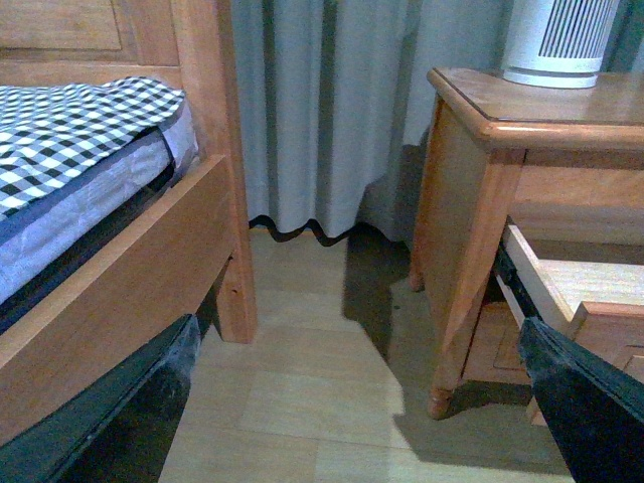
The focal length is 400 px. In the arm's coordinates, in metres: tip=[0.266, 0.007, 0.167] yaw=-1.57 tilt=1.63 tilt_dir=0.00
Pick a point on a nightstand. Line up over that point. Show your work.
Nightstand: at (504, 131)
Going straight down, the gripper lands: below the picture
Offset right in the picture ≈ 0.171 m
Offset up in the picture ≈ 0.316 m
Picture right, in the arm's axes = (cos(yaw), sin(yaw)) = (cos(-1.57), sin(-1.57)) = (0.001, -1.000)
Picture up, in the arm's axes = (-sin(yaw), cos(yaw)) = (1.000, 0.001)
Move = offset right × picture right + offset up × picture up = 0.171 × (0.001, -1.000) + 0.316 × (1.000, 0.001) = (0.316, -0.171) m
Target = tip + move = (0.266, 0.007) + (0.316, -0.171) = (0.582, -0.164) m
Distance to move = √(0.316² + (-0.171)²) = 0.359 m
Lined up before moving (within 0.02 m)? 0.359 ≥ 0.02, so no
